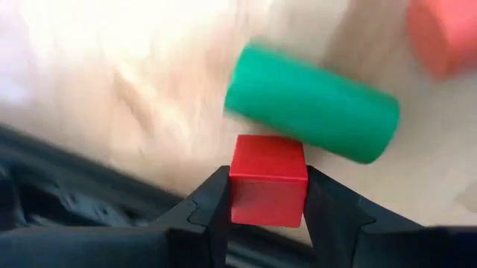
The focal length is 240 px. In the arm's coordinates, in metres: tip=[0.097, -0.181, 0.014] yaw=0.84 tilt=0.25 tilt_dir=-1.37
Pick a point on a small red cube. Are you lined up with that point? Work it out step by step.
Small red cube: at (269, 189)
Going straight down, the gripper lands at: (262, 178)
Offset right in the picture ≈ 0.003 m
Offset up in the picture ≈ 0.009 m (as if seen from straight overhead; perspective puts the point's pixel below the landing spot)
Picture right, in the arm's axes = (cos(yaw), sin(yaw)) = (cos(0.84), sin(0.84)) = (0.667, 0.745)
Picture up, in the arm's axes = (-sin(yaw), cos(yaw)) = (-0.745, 0.667)
Move = offset right × picture right + offset up × picture up = 0.003 × (0.667, 0.745) + 0.009 × (-0.745, 0.667) = (-0.005, 0.008) m
New position = tip + move = (0.097, -0.181) + (-0.005, 0.008) = (0.092, -0.173) m
Distance to move = √((-0.005)² + 0.008²) = 0.009 m
Lined up (within 0.02 m)? 0.009 < 0.02, so yes
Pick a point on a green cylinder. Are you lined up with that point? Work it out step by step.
Green cylinder: at (313, 112)
Going straight down, the gripper lands at: (262, 178)
Offset right in the picture ≈ 0.016 m
Offset up in the picture ≈ 0.037 m
Picture right, in the arm's axes = (cos(yaw), sin(yaw)) = (cos(0.84), sin(0.84)) = (0.667, 0.745)
Picture up, in the arm's axes = (-sin(yaw), cos(yaw)) = (-0.745, 0.667)
Move = offset right × picture right + offset up × picture up = 0.016 × (0.667, 0.745) + 0.037 × (-0.745, 0.667) = (-0.017, 0.037) m
New position = tip + move = (0.097, -0.181) + (-0.017, 0.037) = (0.080, -0.144) m
Distance to move = √((-0.017)² + 0.037²) = 0.041 m
Lined up (within 0.02 m)? 0.041 ≥ 0.02, so no
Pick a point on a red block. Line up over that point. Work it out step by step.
Red block: at (443, 33)
Going straight down, the gripper lands at: (262, 178)
Offset right in the picture ≈ 0.052 m
Offset up in the picture ≈ 0.062 m
Picture right, in the arm's axes = (cos(yaw), sin(yaw)) = (cos(0.84), sin(0.84)) = (0.667, 0.745)
Picture up, in the arm's axes = (-sin(yaw), cos(yaw)) = (-0.745, 0.667)
Move = offset right × picture right + offset up × picture up = 0.052 × (0.667, 0.745) + 0.062 × (-0.745, 0.667) = (-0.012, 0.080) m
New position = tip + move = (0.097, -0.181) + (-0.012, 0.080) = (0.085, -0.101) m
Distance to move = √((-0.012)² + 0.080²) = 0.081 m
Lined up before moving (within 0.02 m)? 0.081 ≥ 0.02, so no
